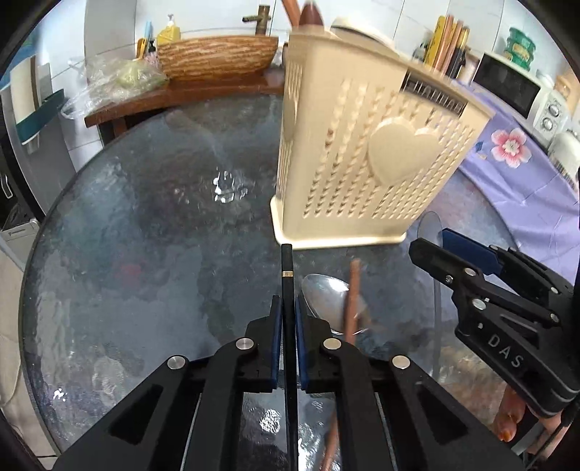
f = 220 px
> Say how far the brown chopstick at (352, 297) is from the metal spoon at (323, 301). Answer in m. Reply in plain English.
In the real scene, the brown chopstick at (352, 297) and the metal spoon at (323, 301) are separated by 0.024 m, point to point.
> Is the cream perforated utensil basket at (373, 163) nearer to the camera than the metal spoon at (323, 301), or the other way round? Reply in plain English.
Measured from the camera, the closer of the metal spoon at (323, 301) and the cream perforated utensil basket at (373, 163) is the cream perforated utensil basket.
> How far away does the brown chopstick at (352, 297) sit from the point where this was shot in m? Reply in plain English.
The brown chopstick at (352, 297) lies at roughly 0.164 m from the camera.
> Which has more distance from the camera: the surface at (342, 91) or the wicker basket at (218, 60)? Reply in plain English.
Seen from the camera, of the wicker basket at (218, 60) and the surface at (342, 91) the further one is the wicker basket at (218, 60).
